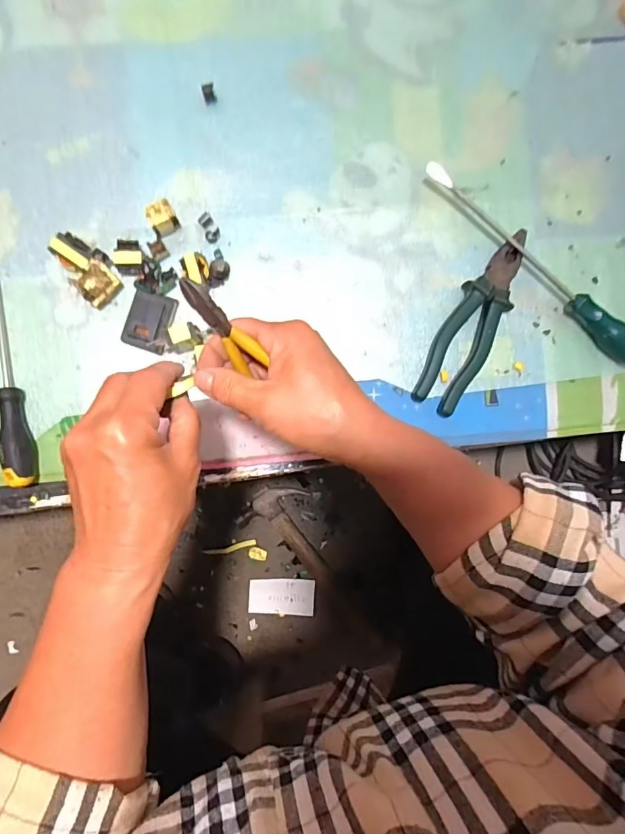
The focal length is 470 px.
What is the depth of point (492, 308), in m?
0.468
